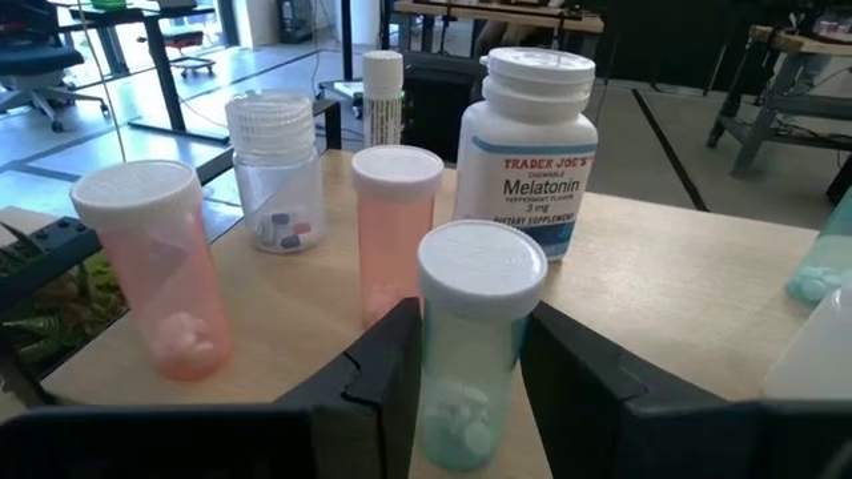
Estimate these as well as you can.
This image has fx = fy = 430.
lateral delta fingertips to the white labelled bottle @ (x=531, y=139)
Measure in cm. Answer: right by 2 cm
How far away from the viewer does the white labelled bottle @ (x=531, y=139) sit, in cm? Answer: about 15 cm
Is the white cap @ (x=482, y=258) less than 6.4 cm from where the fingers end? Answer: yes
What's the tool-frame vertical offset between the gripper's line and the white labelled bottle @ (x=531, y=139), in cm? Answer: up by 4 cm
